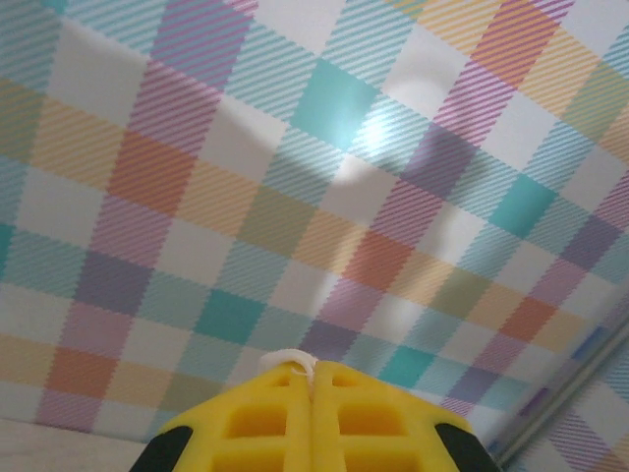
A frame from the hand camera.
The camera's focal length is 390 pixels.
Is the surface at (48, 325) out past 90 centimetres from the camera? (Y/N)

N

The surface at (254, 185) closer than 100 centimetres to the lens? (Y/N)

Y

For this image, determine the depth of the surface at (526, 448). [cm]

86.0

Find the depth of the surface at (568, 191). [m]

0.607

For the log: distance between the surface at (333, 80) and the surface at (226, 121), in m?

0.141

